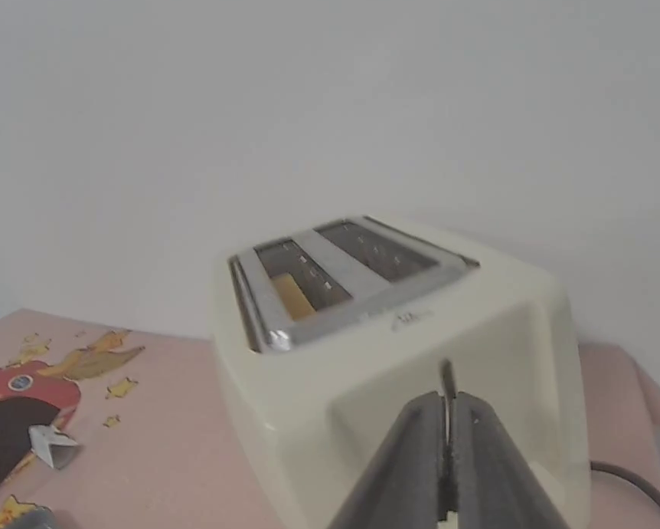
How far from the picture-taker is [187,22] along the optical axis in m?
0.365

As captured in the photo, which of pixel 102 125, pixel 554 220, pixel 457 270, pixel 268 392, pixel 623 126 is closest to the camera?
pixel 268 392

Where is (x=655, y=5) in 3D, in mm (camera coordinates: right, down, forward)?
(213, -175, 172)

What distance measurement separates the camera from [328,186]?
35.1 cm

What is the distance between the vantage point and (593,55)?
0.209 m

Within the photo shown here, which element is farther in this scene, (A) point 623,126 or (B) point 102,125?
(B) point 102,125

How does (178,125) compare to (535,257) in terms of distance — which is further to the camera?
(178,125)

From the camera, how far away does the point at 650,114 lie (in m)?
0.205

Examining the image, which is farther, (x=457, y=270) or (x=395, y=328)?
(x=457, y=270)

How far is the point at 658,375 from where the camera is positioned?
278 millimetres

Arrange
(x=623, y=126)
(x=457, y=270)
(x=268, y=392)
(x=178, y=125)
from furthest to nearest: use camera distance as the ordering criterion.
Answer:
(x=178, y=125) → (x=623, y=126) → (x=457, y=270) → (x=268, y=392)

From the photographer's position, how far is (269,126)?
14.10 inches

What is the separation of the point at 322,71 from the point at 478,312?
0.873 feet

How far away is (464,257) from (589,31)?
19.6cm

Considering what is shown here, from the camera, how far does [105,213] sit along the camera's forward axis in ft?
1.783

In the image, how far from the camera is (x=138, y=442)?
1.195 feet

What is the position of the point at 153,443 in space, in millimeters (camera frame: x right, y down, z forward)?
(-166, 163, 358)

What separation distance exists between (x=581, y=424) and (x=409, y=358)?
9.6 centimetres

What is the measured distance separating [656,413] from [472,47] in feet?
1.239

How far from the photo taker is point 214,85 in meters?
0.374

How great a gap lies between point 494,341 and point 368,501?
72 millimetres

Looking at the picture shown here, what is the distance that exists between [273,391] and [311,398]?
0.014 metres

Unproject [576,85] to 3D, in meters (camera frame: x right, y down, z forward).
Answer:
(0.169, -0.125, 0.223)
